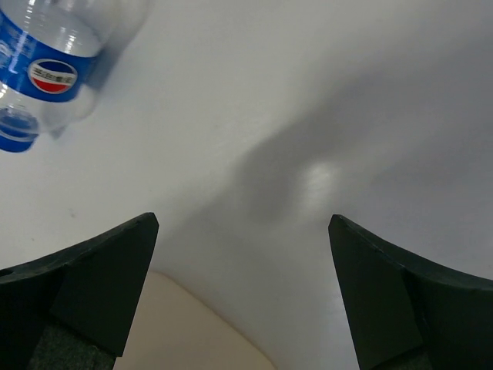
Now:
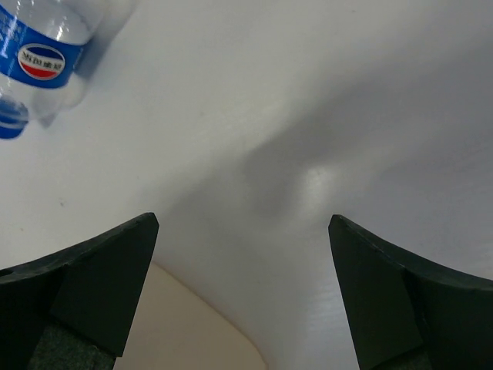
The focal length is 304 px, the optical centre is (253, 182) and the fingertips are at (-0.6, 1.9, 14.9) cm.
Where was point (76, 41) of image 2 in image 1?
[87, 53]
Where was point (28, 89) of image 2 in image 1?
[38, 102]
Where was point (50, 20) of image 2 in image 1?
[61, 34]
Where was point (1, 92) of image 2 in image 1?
[11, 107]
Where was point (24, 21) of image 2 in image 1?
[34, 36]
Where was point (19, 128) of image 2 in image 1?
[29, 141]
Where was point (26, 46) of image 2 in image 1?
[37, 61]
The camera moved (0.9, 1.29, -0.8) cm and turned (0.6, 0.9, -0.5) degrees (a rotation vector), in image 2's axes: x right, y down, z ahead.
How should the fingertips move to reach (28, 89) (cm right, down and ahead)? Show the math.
In image 1: (38, 102)
Lens distortion: small
With the camera's turn undone = (38, 102) rotated by (-0.6, -0.9, 0.5) degrees = (32, 103)
Disparity in y = 103 − 89 = 14 px
Pixels from centre = 103 − 182 = -79 px
Depth = (focal length × move down − pixels from centre × move ahead) / disparity = (304 × 1.29 − (-79) × (-0.8)) / 14 = (392.16 − 63.2) / 14 = 328.96 / 14 = 23.5 cm
Right of the camera ≈ -17.7 cm
Down from the camera ≈ -7.4 cm
Offset = (right, down, depth) − fingertips = (-17.7, -7.4, 23.5) − (-0.6, 1.9, 14.9) = (-17.1, -9.3, 8.6) cm
Would the fingertips close on that exact spot? no
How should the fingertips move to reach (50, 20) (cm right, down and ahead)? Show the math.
In image 1: (61, 34)
Lens distortion: small
With the camera's turn undone = (61, 34) rotated by (-0.6, -0.9, 0.5) degrees = (57, 35)
Disparity in y = 35 − 20 = 15 px
Pixels from centre = 35 − 182 = -147 px
Depth = (focal length × move down − pixels from centre × move ahead) / disparity = (304 × 1.29 − (-147) × (-0.8)) / 15 = (392.16 − 117.6) / 15 = 274.56 / 15 = 18.3 cm
Right of the camera ≈ -12.4 cm
Down from the camera ≈ -9.9 cm
Offset = (right, down, depth) − fingertips = (-12.4, -9.9, 18.3) − (-0.6, 1.9, 14.9) = (-11.8, -11.8, 3.4) cm
Would the fingertips close on that exact spot? no
